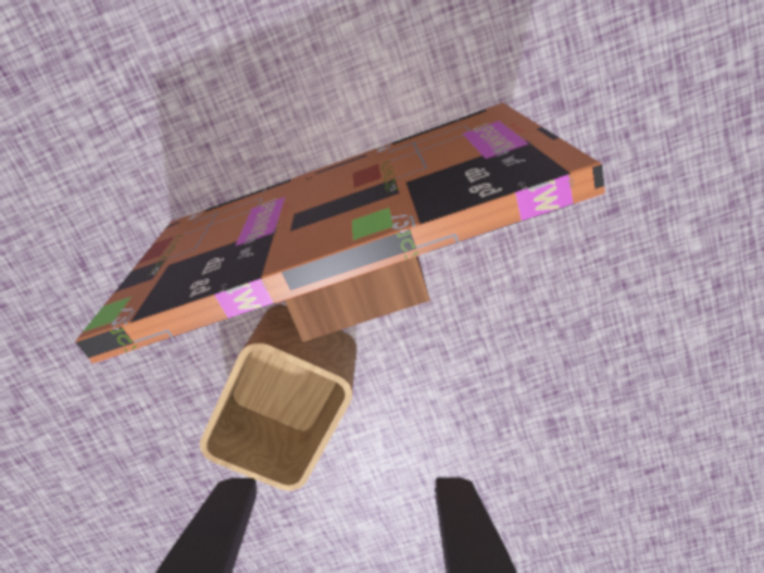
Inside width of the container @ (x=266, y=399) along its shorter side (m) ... 0.05
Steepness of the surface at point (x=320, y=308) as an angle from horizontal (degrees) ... 0
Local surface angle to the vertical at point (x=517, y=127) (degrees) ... 12
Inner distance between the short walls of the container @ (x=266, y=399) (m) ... 0.06
